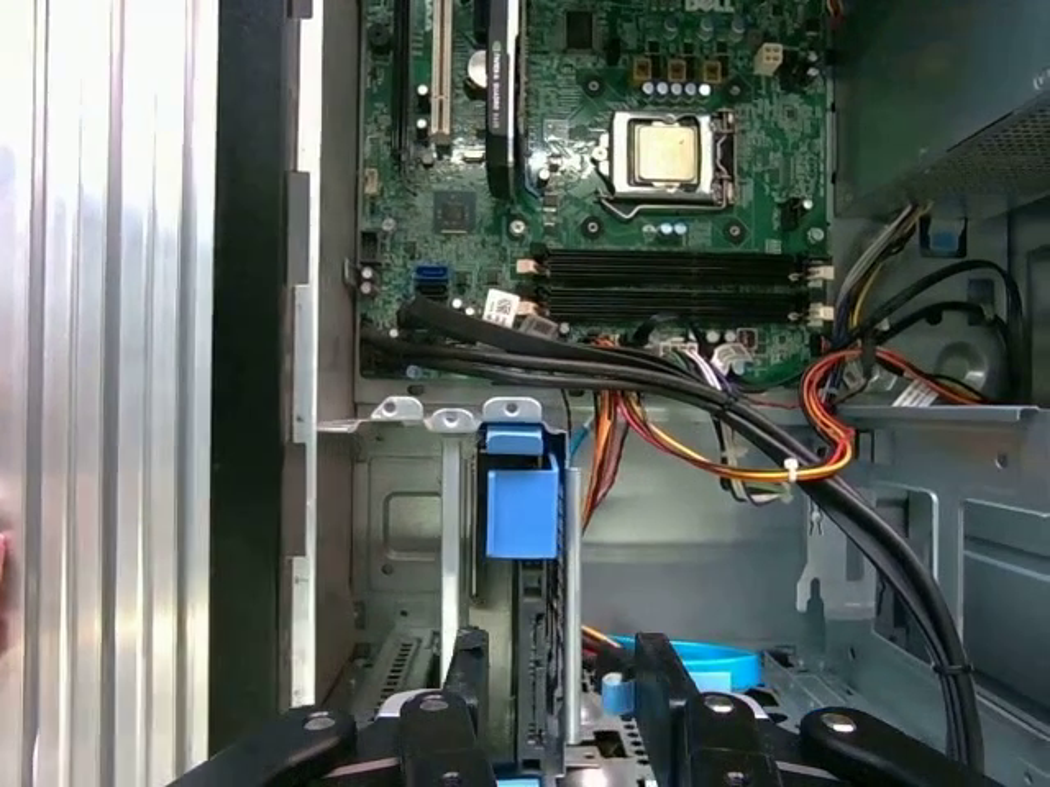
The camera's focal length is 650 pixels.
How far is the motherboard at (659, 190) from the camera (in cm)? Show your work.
Physical size: about 24.3 cm
Edges: (361, 190), (824, 190)
Size in the image = 824 - 361 = 463 px
Distance = focal length * physical size / size in the image = 650 * 24.3 / 463 = 34.1 cm
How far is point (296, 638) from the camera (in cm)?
18.1
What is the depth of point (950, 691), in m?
0.219
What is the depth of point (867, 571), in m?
0.296
